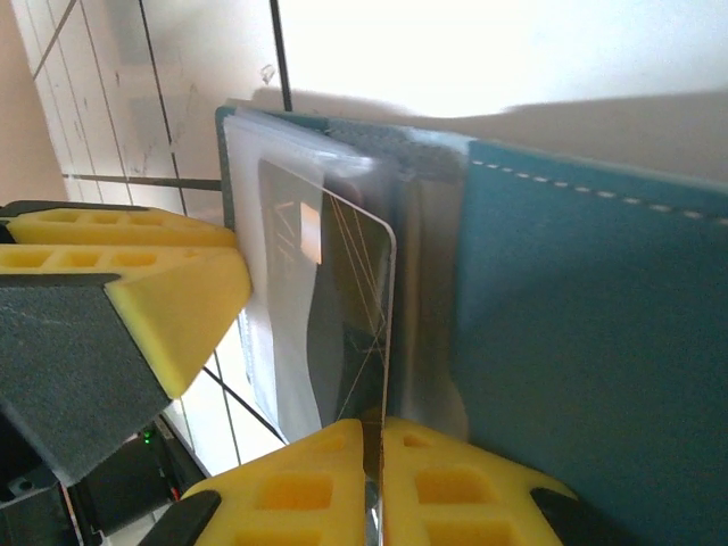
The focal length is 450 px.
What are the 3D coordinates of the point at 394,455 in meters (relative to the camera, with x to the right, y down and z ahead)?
(0.005, 0.029, 0.073)

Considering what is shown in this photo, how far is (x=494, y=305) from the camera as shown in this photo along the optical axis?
0.231 feet

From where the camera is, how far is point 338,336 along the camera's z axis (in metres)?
0.100

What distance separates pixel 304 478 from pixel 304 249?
0.051 metres

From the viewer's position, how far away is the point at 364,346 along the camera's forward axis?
3.63 inches

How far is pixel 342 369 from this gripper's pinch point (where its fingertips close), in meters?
0.017

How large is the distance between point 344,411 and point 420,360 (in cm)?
2.6

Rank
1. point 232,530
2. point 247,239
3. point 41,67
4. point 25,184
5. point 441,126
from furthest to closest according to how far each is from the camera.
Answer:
1. point 25,184
2. point 41,67
3. point 247,239
4. point 441,126
5. point 232,530

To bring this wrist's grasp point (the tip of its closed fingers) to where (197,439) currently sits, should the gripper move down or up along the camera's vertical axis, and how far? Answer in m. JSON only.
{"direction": "down", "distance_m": 0.078}

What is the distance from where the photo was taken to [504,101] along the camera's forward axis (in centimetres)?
6.7

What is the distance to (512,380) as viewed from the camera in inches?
2.80

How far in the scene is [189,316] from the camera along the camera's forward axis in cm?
11.3

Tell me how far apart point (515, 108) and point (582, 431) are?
48 millimetres

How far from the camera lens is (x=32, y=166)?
50.9 centimetres

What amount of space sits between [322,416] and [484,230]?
0.069 m

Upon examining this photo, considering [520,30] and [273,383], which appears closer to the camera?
[520,30]

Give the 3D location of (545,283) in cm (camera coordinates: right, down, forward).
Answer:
(2.5, 0.1, 6.2)

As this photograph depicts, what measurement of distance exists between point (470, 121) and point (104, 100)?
26.4cm

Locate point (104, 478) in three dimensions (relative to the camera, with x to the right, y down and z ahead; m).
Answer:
(-0.200, 0.155, 0.343)

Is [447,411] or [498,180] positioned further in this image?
[447,411]

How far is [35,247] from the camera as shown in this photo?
11.0cm

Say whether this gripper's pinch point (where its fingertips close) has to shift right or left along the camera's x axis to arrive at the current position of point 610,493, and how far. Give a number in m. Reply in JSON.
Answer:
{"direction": "right", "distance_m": 0.032}

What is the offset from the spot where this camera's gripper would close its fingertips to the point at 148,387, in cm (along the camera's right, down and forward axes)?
(-5.5, -0.8, 1.6)

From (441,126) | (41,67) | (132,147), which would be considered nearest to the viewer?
(441,126)

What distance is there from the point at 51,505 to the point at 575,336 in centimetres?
39.1

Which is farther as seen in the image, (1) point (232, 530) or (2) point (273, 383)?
(2) point (273, 383)

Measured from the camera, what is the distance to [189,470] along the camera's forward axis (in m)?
0.335
